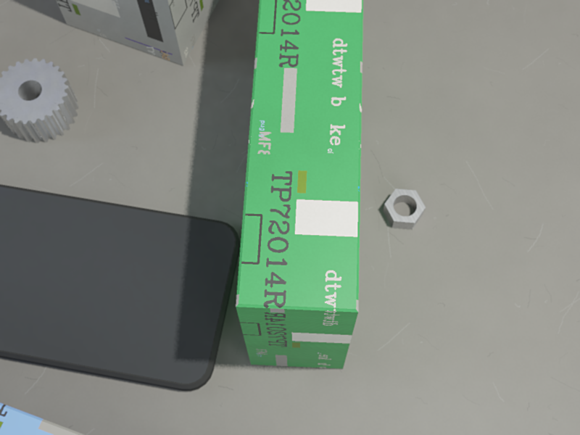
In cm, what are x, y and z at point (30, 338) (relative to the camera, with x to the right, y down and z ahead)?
(-11.1, 5.2, 33.4)

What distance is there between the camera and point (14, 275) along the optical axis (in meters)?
0.345

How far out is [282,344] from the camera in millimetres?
300

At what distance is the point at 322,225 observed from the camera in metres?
0.263

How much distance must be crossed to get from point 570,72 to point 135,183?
0.221 metres

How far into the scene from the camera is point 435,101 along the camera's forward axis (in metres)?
0.387

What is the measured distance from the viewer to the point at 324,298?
253mm

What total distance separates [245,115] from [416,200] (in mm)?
94

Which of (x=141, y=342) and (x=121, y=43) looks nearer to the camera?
(x=141, y=342)

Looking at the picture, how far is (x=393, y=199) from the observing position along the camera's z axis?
357 mm

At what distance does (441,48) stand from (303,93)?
142 mm

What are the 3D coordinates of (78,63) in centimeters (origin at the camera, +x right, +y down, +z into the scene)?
(-10.7, -7.8, 39.7)

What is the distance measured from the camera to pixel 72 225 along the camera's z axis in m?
0.354

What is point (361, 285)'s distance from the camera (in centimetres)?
35.1

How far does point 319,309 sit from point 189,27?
189mm

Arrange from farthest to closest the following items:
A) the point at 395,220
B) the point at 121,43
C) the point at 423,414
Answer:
the point at 121,43 > the point at 395,220 > the point at 423,414

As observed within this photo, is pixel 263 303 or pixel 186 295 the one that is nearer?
pixel 263 303
